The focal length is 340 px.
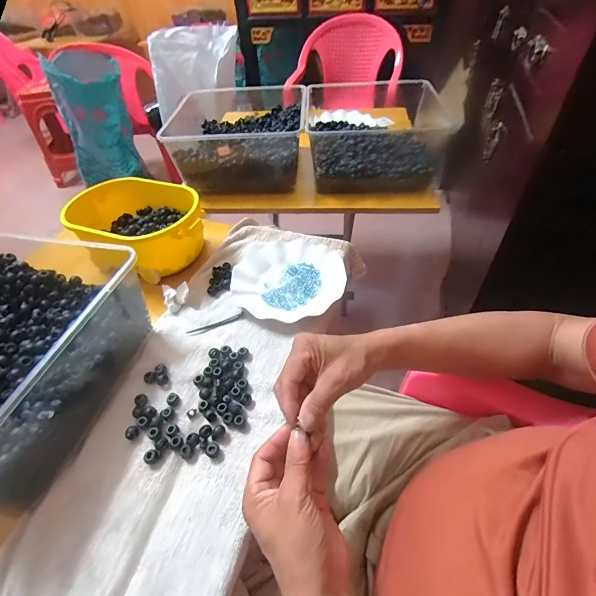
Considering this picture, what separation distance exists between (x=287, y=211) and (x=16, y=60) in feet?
7.726

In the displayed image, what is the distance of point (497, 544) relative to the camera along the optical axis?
246 millimetres

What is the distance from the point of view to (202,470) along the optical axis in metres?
0.388

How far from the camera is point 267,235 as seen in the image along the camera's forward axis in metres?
0.676

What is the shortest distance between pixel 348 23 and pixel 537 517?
180.7 centimetres

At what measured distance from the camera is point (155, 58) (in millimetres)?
1283

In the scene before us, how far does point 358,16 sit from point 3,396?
1.774m

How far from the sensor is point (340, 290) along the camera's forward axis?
52.5 centimetres

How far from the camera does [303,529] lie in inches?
10.81

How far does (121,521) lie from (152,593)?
0.243 ft

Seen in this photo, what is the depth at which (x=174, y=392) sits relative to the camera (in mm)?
450

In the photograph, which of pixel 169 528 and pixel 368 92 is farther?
pixel 368 92

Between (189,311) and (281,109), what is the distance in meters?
0.609

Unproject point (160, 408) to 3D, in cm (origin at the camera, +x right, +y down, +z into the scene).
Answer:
(-17.6, 14.1, 43.9)

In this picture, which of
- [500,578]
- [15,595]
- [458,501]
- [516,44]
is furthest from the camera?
[516,44]

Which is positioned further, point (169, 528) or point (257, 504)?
point (169, 528)

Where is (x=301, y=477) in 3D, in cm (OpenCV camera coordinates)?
(0.3, 15.6, 29.9)

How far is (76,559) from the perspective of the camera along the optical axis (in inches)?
13.06

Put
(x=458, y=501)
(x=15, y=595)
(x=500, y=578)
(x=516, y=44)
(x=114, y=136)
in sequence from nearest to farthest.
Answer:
(x=500, y=578) → (x=458, y=501) → (x=15, y=595) → (x=516, y=44) → (x=114, y=136)

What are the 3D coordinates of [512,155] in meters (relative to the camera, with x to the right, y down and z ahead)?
(0.766, -0.510, 1.228)

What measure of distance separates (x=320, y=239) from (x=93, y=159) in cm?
129.0

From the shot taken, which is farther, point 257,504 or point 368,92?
point 368,92

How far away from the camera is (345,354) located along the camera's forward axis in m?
0.343
